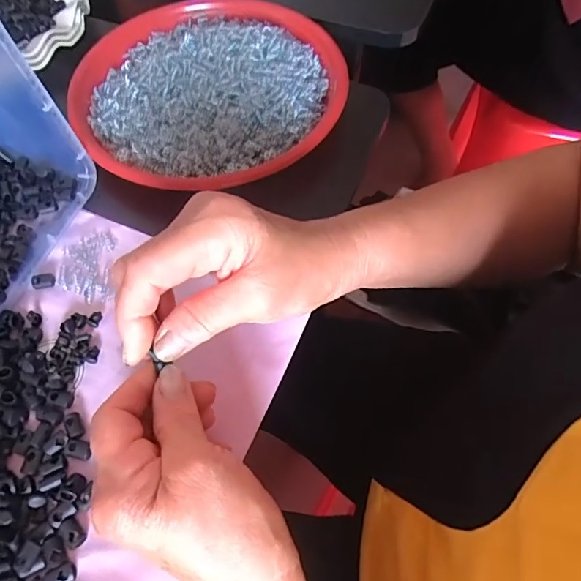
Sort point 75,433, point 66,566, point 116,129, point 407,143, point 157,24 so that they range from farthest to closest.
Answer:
point 407,143 → point 157,24 → point 116,129 → point 75,433 → point 66,566

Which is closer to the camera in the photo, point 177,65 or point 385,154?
point 177,65

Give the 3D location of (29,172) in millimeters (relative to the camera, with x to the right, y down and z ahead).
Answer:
(-210, -95, 364)

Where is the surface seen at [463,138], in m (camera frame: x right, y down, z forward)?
(0.394, -0.349, 1.119)

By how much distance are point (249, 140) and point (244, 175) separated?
48 mm

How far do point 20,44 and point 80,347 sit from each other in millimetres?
324

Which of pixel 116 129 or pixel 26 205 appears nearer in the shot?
pixel 26 205

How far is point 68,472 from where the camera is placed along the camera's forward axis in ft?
0.889

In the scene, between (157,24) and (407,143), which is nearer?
(157,24)

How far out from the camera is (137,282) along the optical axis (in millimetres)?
209

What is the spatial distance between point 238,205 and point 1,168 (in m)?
0.259

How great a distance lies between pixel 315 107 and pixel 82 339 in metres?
0.271

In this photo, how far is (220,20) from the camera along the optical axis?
461 mm

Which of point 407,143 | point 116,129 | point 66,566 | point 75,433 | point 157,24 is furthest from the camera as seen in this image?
point 407,143

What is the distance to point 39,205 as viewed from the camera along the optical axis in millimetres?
356

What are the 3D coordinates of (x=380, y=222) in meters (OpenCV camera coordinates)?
(0.052, -0.040, 0.281)

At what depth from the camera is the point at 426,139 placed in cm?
110.4

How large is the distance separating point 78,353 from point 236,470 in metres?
0.154

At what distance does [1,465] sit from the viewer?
27.0cm

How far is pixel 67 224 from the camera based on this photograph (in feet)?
1.188

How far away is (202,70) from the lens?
41.9cm

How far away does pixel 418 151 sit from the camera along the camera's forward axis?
1.130 m

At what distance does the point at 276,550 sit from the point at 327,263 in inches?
5.38
